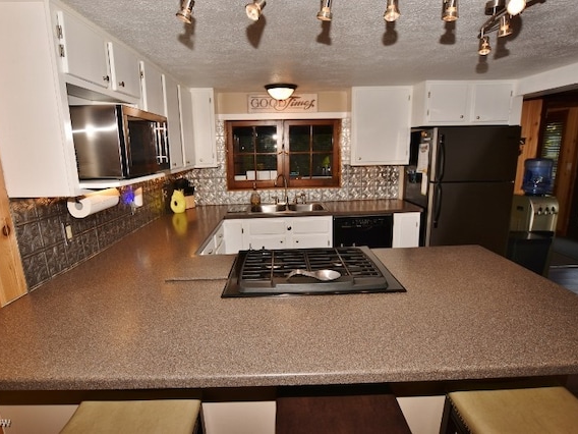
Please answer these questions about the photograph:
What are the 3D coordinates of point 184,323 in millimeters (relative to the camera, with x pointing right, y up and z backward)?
(-382, -389, -1169)

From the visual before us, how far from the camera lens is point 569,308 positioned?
1.28 metres

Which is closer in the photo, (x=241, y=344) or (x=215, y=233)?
(x=241, y=344)

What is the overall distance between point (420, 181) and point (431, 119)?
63 cm

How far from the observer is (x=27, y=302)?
136cm

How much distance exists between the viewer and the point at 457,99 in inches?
126

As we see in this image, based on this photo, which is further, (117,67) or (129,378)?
(117,67)

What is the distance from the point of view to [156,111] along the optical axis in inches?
92.1

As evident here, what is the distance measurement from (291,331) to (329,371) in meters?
0.22

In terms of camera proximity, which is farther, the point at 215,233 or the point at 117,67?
the point at 215,233

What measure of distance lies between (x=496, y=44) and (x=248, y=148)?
2517mm

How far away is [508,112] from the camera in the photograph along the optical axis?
10.7ft

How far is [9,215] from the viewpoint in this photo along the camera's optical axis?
1383 millimetres

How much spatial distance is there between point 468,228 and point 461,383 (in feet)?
7.80

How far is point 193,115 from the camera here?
3.35 m

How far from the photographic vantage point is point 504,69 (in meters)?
2.76

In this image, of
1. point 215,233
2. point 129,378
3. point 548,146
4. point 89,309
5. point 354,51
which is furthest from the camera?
point 548,146

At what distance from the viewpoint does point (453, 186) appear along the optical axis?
3.23 m

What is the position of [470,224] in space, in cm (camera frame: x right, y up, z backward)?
(184, -8, -332)

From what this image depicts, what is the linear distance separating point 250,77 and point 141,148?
1.44m

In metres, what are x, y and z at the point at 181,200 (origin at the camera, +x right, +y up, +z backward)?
(-1.15, 0.18, -3.42)

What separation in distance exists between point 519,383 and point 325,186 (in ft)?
9.32

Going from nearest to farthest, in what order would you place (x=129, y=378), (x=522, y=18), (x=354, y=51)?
(x=129, y=378)
(x=522, y=18)
(x=354, y=51)
